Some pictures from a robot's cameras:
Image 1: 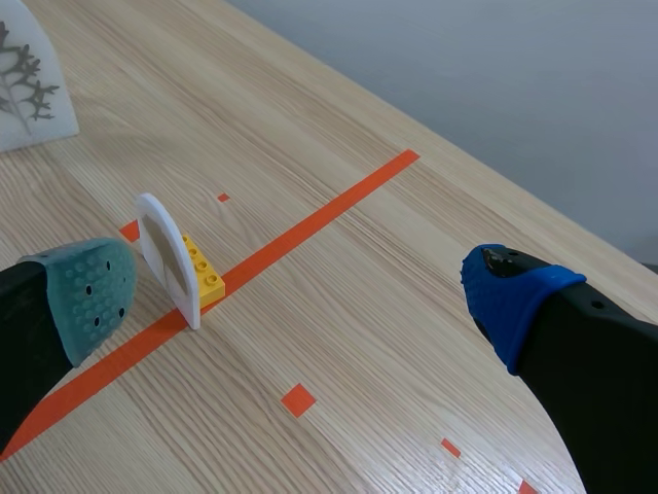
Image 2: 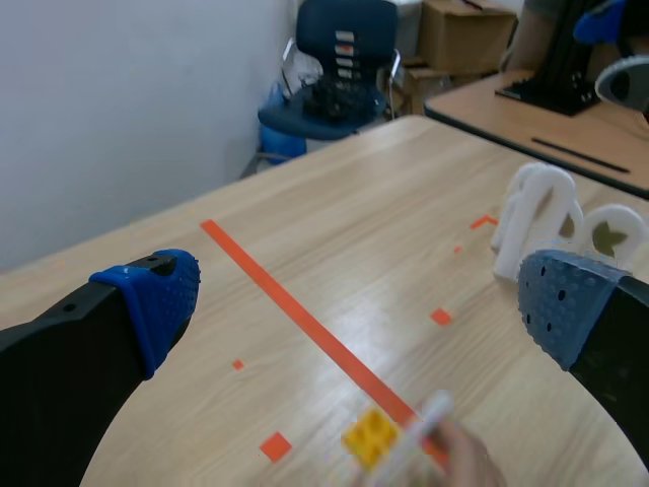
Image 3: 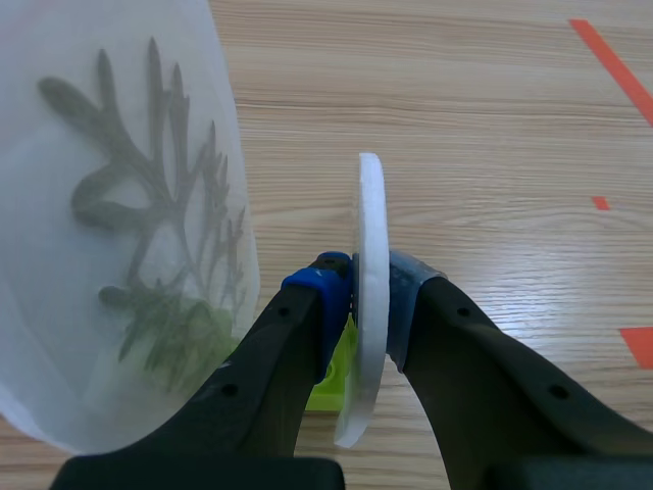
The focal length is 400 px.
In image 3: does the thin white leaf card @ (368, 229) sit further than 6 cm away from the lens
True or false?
True.
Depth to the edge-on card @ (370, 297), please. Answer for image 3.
11 cm.
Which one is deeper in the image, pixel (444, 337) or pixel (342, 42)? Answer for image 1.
Pixel (342, 42).
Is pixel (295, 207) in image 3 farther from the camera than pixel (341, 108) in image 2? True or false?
False.
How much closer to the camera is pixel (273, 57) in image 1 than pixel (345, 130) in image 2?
96 cm.
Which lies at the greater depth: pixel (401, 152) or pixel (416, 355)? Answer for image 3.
Pixel (401, 152).
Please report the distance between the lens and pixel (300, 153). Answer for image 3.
24 cm.
